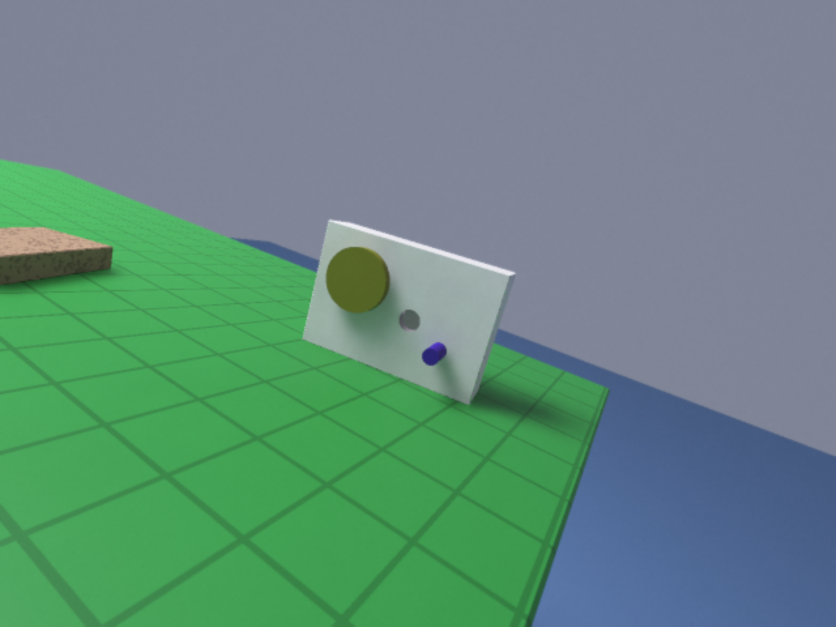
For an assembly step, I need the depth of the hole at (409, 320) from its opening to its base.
8 mm
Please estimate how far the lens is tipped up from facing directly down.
77 degrees
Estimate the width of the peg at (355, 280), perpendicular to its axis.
43 mm
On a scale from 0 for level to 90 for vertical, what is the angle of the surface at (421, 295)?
90 degrees
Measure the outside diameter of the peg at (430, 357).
11 mm
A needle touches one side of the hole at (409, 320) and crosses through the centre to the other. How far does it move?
15 mm
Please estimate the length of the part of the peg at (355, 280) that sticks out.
7 mm
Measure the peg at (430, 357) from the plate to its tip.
18 mm
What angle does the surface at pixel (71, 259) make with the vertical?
0 degrees
